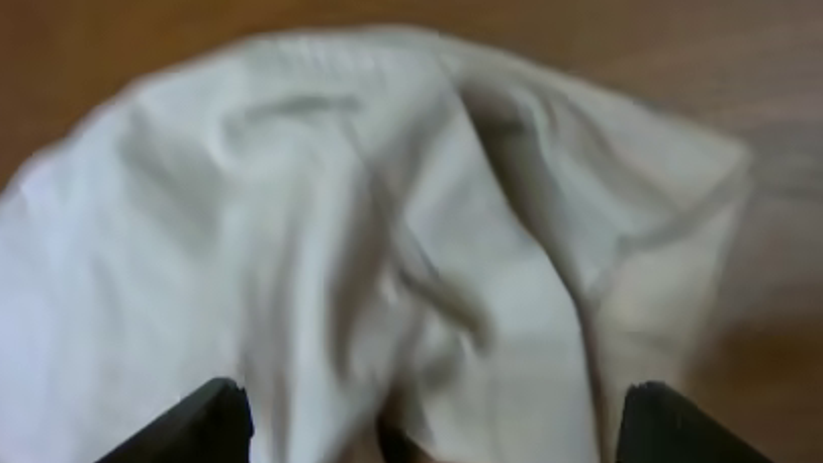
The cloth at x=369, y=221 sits 7 centimetres from the gripper's fingertips.
